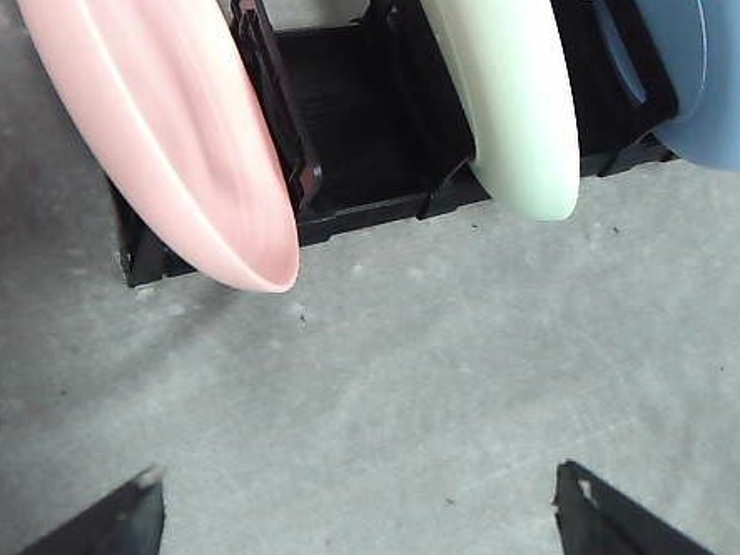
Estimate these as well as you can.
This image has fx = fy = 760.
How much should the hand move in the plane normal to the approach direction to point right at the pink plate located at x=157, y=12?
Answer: It's 0.09 m left and 0.07 m up.
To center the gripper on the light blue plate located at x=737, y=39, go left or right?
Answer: My answer: right.
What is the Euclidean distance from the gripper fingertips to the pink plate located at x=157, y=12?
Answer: The gap is 0.26 m.
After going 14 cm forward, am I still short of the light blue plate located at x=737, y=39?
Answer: Yep.
